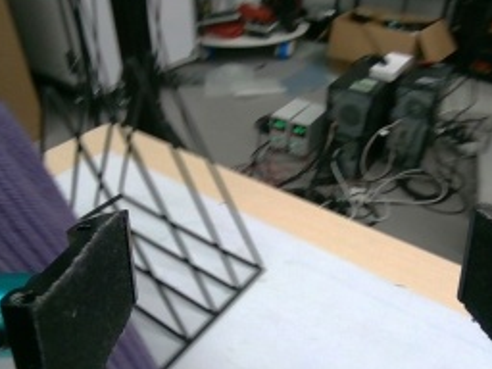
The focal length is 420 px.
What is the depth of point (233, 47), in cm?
283.9
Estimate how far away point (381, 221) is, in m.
1.435
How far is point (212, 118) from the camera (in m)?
2.065
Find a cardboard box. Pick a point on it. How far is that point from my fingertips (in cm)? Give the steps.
Where the fingertips would meet: pixel (286, 248), depth ≈ 11.2 cm
Cardboard box: pixel (366, 35), depth ≈ 230.4 cm
Forward = object depth - fingertip depth = 230.4 - 11.2 = 219.2 cm
Right of the fingertips ≈ 61.8 cm
Down from the fingertips ≈ -101.7 cm
Straight-line distance = √(forward² + right² + down²) = √(219.2² + 61.8² + (-101.7)²) = 249.4 cm
